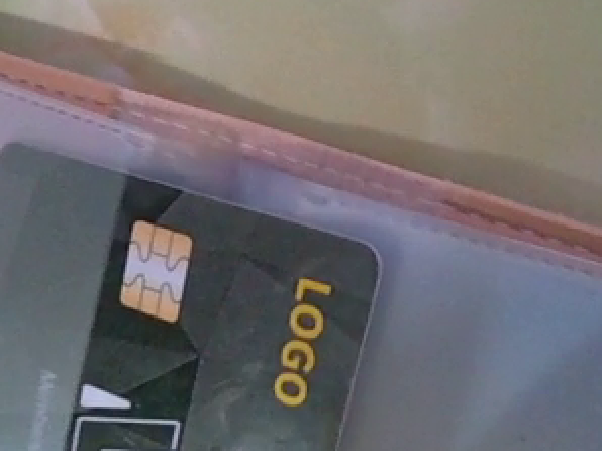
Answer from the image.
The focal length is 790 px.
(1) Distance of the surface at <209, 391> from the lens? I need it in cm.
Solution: Approximately 10.1 centimeters.
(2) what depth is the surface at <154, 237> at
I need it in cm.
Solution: It's 10.2 centimeters away.
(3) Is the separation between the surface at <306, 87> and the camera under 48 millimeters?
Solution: No
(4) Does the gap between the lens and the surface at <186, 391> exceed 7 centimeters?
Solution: Yes
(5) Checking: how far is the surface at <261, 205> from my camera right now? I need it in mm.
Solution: Estimated at 99 millimeters.
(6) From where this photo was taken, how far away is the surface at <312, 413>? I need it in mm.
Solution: Close to 98 millimeters.
